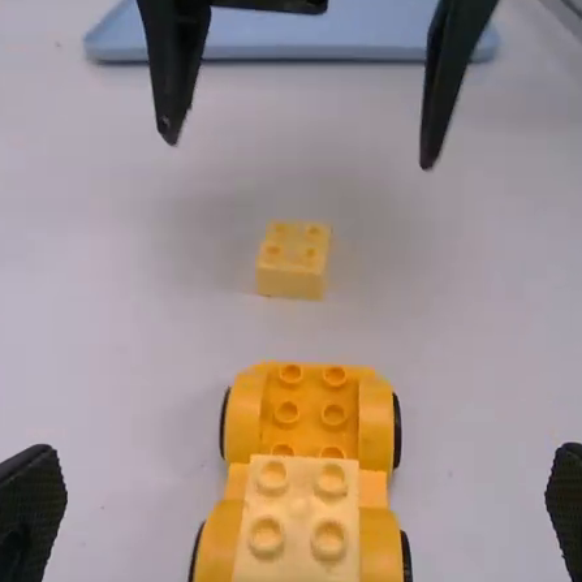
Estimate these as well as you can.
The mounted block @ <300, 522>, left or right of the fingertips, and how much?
left by 3 mm
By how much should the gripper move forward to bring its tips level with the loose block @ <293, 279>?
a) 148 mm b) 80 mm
a
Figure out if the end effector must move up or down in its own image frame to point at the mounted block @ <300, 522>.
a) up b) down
b
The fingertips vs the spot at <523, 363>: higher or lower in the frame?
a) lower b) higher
a
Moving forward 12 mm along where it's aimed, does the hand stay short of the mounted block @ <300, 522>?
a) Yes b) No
a
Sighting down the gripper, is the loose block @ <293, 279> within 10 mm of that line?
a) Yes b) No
b
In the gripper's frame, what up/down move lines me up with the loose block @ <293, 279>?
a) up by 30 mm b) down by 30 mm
b
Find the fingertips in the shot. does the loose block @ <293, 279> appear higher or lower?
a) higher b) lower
a
